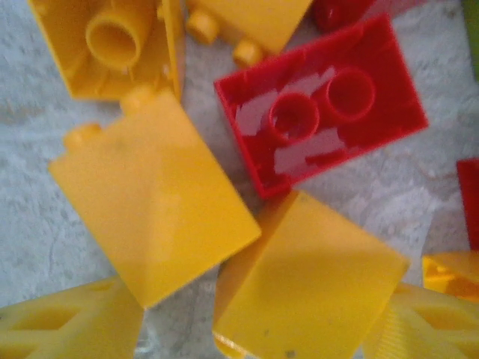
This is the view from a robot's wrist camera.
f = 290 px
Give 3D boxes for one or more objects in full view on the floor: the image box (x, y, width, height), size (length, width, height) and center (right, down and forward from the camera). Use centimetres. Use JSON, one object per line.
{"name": "red toy block", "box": [215, 15, 213, 183], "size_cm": [4.7, 3.1, 2.3], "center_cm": [2.1, -1.9, 8.5]}

